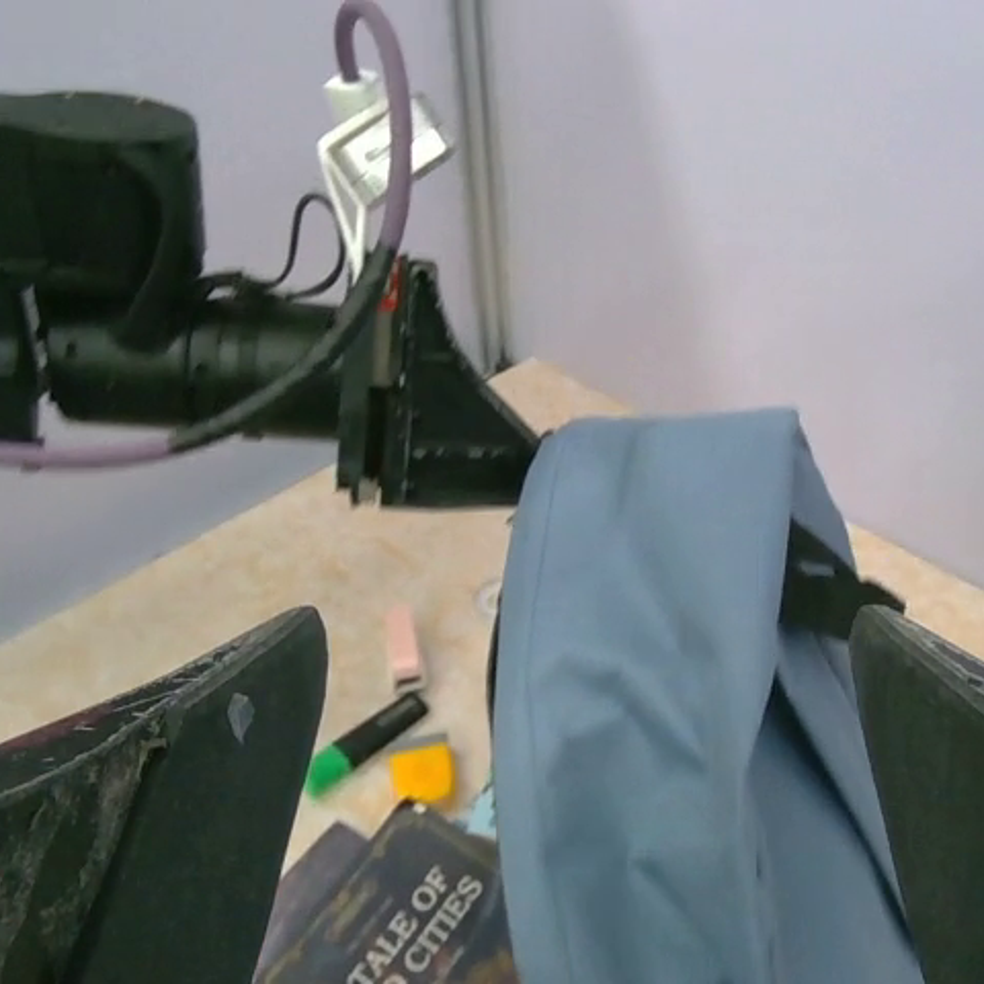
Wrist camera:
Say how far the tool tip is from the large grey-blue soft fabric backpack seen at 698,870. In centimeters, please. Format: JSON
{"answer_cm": 14.5}

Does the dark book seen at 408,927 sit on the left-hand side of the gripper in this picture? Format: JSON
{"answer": true}

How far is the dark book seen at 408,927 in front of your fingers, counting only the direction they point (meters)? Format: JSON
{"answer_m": 0.061}

